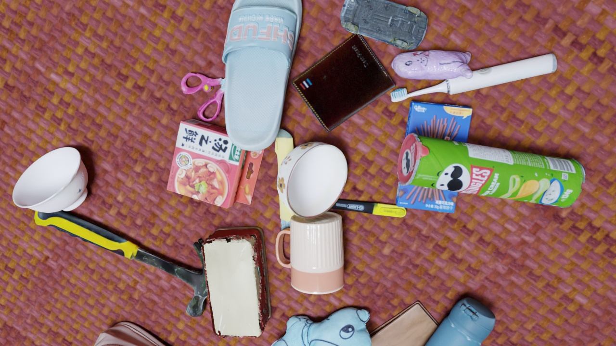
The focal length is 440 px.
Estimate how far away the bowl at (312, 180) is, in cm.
64.9
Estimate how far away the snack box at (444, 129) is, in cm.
64.7
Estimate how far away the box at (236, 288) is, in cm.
70.2
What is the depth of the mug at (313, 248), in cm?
68.0
